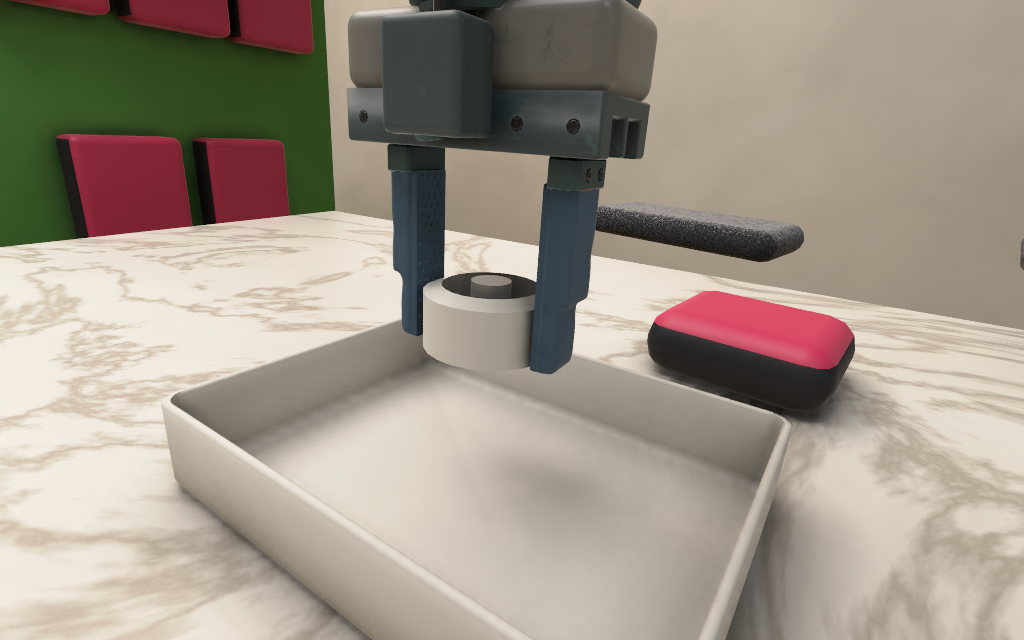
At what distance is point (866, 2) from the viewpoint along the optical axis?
4.269 ft

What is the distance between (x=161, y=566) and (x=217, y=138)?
123.7cm

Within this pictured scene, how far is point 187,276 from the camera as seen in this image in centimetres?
57.2

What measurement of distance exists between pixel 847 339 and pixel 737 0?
1438mm

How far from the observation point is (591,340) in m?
0.459

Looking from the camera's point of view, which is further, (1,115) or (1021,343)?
(1,115)

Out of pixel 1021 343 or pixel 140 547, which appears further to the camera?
pixel 1021 343

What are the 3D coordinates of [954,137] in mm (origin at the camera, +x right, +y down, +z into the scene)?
(1083, -447, 1281)

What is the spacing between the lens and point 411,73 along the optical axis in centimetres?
16.6

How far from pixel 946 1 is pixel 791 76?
0.335 meters

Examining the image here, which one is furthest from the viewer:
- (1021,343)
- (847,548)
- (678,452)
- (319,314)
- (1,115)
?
(1,115)

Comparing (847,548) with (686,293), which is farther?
(686,293)

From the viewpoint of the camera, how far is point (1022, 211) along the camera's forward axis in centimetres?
125.3

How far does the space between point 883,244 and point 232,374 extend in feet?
5.362

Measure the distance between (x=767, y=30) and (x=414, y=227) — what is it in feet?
5.210

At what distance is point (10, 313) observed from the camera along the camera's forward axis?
0.441m

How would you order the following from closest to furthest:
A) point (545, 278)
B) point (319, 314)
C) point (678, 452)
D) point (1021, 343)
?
point (545, 278)
point (678, 452)
point (319, 314)
point (1021, 343)

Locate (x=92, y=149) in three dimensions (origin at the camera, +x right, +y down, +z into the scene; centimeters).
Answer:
(-78.0, -31.7, 97.4)

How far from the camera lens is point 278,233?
2.686ft

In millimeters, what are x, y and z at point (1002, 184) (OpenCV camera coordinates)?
(1179, -326, 1259)

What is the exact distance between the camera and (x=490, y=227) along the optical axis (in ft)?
6.713

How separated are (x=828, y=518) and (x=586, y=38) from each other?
0.243m

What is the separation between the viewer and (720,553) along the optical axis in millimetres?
223
